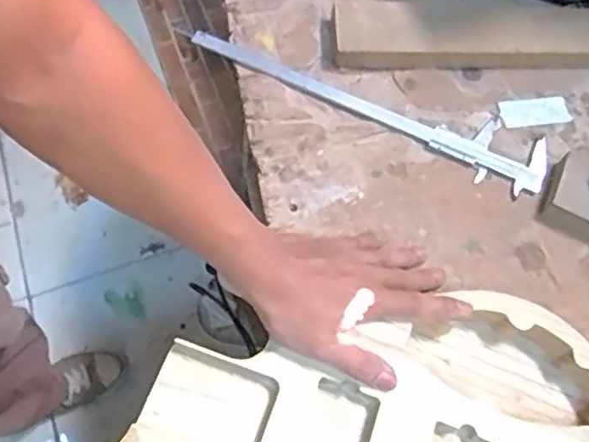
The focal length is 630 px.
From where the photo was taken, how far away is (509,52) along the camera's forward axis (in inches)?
26.04

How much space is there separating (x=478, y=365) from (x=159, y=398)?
268 mm

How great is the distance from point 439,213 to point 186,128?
309 millimetres

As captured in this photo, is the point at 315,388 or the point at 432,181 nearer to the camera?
the point at 315,388

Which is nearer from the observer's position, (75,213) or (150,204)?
(150,204)

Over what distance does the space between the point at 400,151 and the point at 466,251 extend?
0.387ft

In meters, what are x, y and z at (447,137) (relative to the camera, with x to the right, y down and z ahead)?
(0.156, -0.087, 0.638)

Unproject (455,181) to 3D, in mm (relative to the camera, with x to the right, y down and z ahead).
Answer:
(160, -41, 627)

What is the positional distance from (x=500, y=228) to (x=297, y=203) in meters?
0.197

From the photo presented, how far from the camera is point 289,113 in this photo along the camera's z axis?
643 millimetres

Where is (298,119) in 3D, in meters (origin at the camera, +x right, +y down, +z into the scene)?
(0.004, -0.106, 0.640)

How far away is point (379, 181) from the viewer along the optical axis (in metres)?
0.621

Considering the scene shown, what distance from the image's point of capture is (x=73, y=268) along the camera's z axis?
126.8cm

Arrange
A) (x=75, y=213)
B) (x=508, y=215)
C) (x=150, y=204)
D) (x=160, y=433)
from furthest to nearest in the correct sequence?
(x=75, y=213) → (x=508, y=215) → (x=160, y=433) → (x=150, y=204)

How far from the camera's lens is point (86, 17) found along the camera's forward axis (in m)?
0.315

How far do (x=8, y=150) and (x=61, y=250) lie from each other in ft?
0.838

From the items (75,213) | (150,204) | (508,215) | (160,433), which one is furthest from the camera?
(75,213)

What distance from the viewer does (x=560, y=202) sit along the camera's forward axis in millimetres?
595

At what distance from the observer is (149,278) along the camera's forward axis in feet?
4.176

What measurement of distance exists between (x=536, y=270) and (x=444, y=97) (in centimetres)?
20.3

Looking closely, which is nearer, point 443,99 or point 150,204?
point 150,204

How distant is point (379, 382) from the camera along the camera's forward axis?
0.489 metres

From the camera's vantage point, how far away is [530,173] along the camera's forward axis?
24.73 inches
